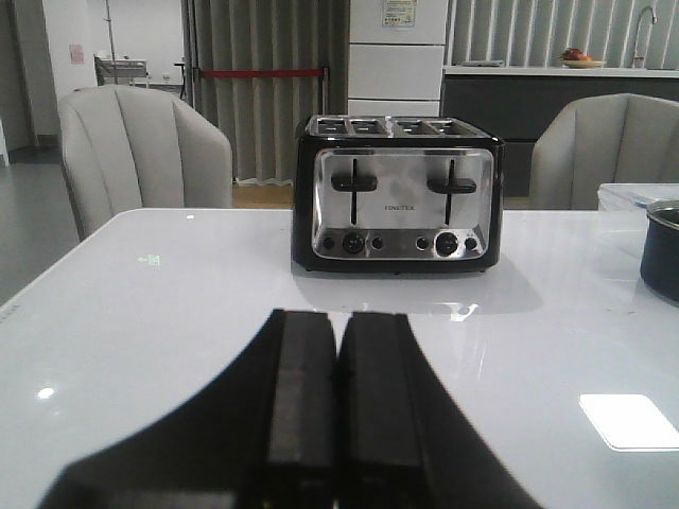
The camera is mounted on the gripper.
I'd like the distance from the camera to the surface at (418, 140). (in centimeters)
About 61.7 centimeters
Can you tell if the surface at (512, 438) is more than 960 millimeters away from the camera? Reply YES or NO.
NO
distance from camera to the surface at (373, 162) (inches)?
About 24.3 inches
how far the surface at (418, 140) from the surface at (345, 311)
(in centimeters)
About 21.9 centimeters
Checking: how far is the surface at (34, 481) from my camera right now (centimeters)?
About 34.5 centimeters
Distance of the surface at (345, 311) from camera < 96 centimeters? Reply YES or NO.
YES
